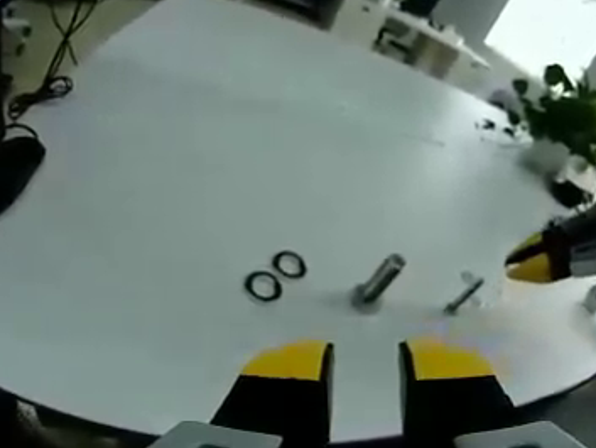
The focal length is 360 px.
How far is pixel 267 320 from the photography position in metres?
0.31

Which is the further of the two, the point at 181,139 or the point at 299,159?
the point at 299,159

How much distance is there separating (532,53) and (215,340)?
13.552ft

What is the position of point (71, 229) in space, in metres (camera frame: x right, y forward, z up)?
(-0.221, 0.297, -0.011)

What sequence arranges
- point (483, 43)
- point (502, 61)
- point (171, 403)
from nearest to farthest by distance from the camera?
1. point (171, 403)
2. point (502, 61)
3. point (483, 43)

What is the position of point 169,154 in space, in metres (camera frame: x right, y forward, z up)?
(-0.160, 0.416, 0.080)

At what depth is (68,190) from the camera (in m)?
0.32

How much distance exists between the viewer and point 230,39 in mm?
749

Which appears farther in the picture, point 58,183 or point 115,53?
point 115,53

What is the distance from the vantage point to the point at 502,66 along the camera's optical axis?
3.35m

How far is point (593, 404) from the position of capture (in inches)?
12.88

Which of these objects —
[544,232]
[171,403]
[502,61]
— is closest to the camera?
[171,403]

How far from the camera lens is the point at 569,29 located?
2405 mm

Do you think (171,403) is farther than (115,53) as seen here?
No

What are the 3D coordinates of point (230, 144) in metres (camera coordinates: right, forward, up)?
(-0.094, 0.474, 0.105)

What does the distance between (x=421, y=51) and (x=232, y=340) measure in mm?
3761

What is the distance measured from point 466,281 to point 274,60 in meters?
0.61

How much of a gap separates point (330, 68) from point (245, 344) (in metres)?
0.74

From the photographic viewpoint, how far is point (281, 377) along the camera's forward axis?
0.09m

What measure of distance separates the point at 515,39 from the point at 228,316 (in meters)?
4.39

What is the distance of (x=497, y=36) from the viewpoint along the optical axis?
3462 mm

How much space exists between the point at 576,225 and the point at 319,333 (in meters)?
0.28

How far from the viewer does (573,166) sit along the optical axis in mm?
899
